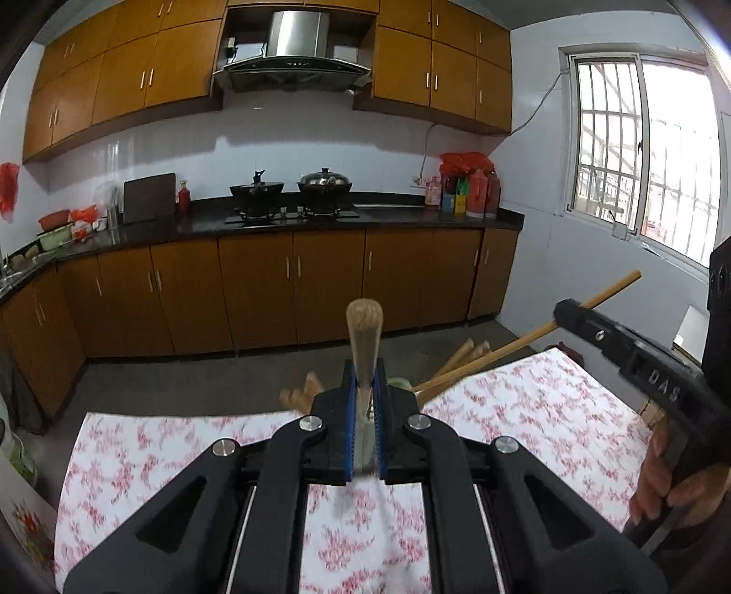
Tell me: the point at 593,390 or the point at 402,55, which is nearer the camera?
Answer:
The point at 593,390, it seems.
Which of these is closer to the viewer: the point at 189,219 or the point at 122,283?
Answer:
The point at 122,283 is nearer.
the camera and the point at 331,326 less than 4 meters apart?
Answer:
Yes.
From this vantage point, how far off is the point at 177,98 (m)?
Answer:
I'd estimate 0.95 meters.
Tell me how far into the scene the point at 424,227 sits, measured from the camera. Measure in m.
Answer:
I'd estimate 1.54 meters.
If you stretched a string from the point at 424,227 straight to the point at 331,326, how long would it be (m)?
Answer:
Approximately 0.78 meters.
